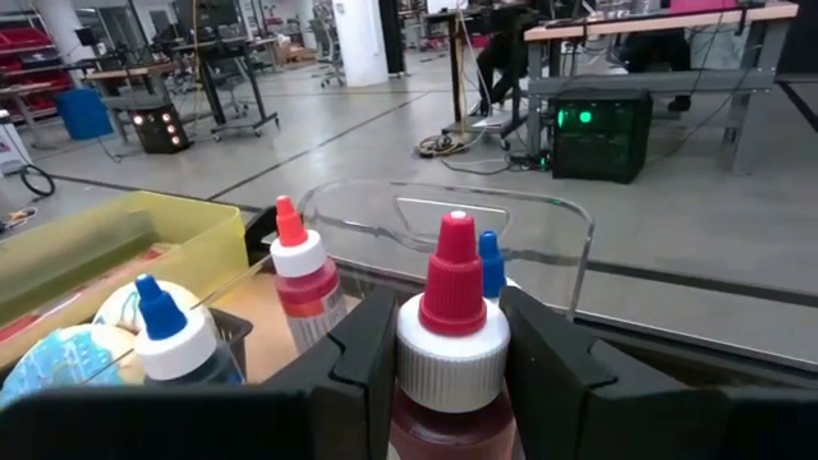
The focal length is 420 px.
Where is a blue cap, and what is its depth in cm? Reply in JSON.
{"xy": [166, 320], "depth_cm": 16.1}
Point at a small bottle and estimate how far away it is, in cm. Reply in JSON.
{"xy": [308, 286], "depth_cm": 22.3}
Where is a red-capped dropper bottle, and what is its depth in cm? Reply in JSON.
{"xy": [453, 415], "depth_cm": 9.4}
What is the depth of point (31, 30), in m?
4.715
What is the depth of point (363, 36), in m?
5.433
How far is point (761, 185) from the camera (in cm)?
208.4
